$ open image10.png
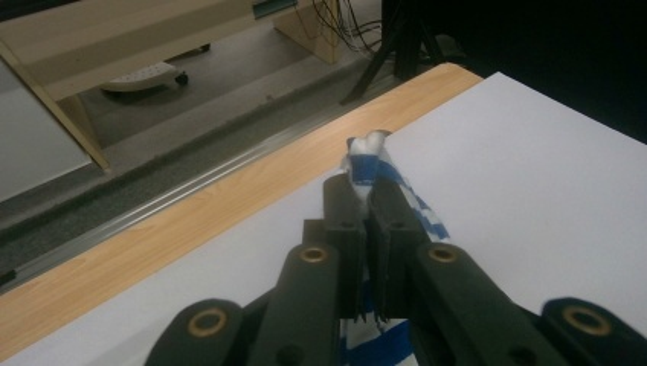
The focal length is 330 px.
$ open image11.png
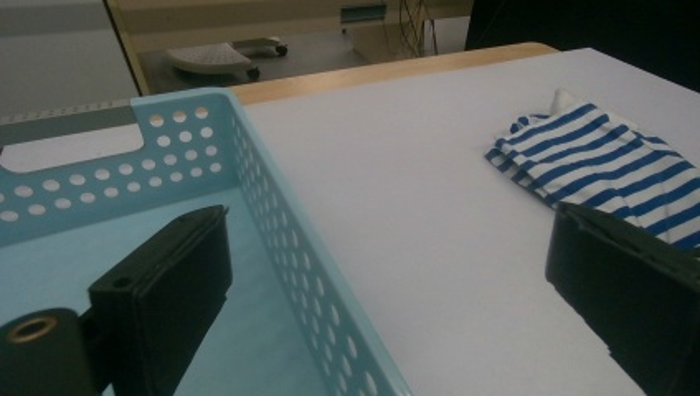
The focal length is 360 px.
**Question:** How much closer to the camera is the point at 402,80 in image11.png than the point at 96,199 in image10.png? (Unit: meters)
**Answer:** 0.759 meters

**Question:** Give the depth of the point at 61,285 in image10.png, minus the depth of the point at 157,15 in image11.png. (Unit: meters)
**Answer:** -0.798 meters

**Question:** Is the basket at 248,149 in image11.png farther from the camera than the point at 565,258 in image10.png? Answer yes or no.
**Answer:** No

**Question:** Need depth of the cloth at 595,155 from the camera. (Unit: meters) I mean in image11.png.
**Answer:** 0.325 meters

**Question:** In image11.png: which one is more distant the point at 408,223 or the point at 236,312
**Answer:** The point at 408,223

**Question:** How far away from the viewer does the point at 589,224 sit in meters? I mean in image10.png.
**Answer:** 0.369 meters

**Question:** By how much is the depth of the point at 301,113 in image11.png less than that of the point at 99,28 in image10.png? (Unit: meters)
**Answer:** 0.659 meters

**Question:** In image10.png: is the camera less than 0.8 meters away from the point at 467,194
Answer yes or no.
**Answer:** Yes

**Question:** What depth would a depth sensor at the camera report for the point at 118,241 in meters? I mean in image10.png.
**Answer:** 0.414 meters

